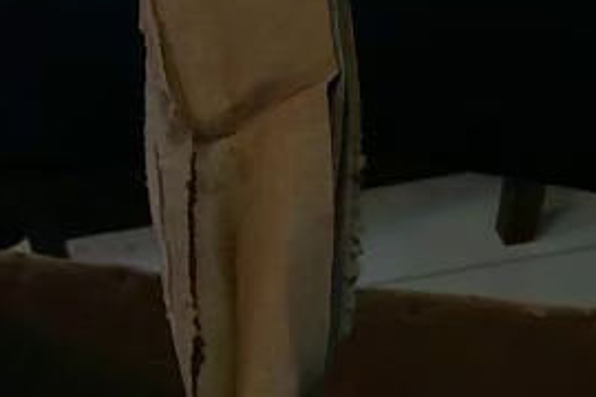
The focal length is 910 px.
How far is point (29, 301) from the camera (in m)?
0.486
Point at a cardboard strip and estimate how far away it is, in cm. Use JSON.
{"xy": [252, 65], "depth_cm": 12.7}
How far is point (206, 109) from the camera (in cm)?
12.9
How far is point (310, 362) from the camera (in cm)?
10.4
